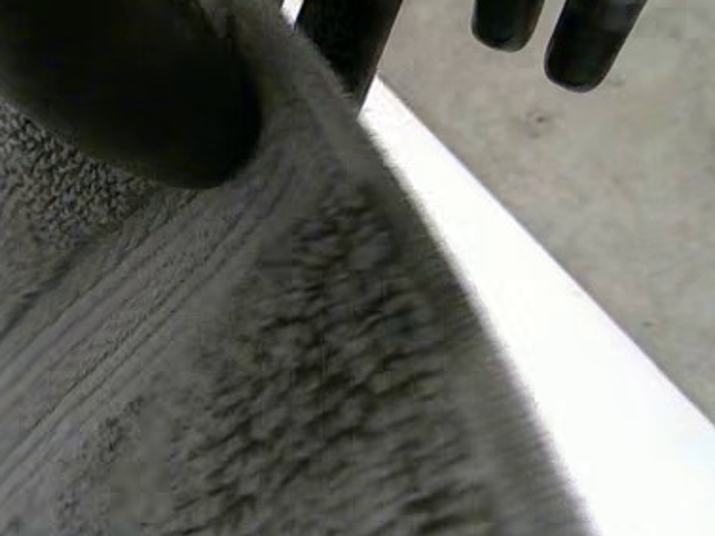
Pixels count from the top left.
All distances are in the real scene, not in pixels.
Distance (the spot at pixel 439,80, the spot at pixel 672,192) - 221mm
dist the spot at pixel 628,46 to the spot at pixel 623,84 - 30mm
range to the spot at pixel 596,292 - 668mm
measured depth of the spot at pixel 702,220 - 615mm
